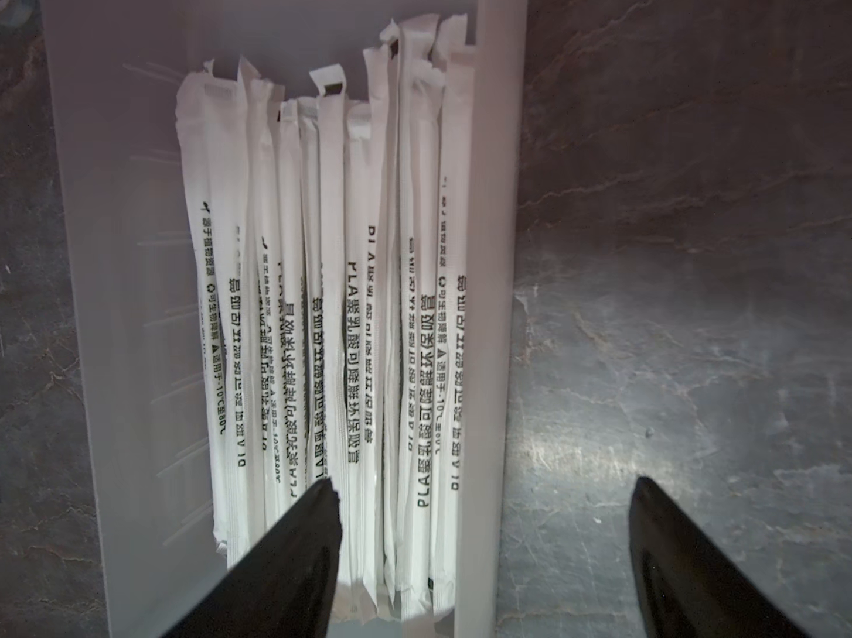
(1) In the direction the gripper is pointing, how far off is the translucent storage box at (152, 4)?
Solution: 0.149m
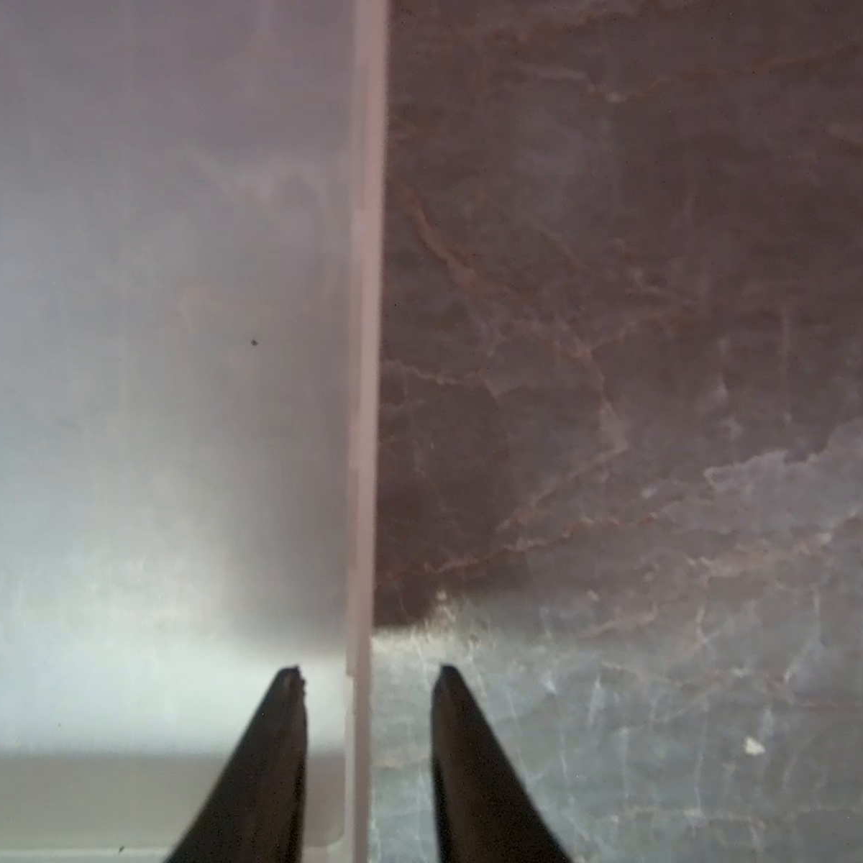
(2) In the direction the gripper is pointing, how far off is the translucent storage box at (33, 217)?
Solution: 0.045m
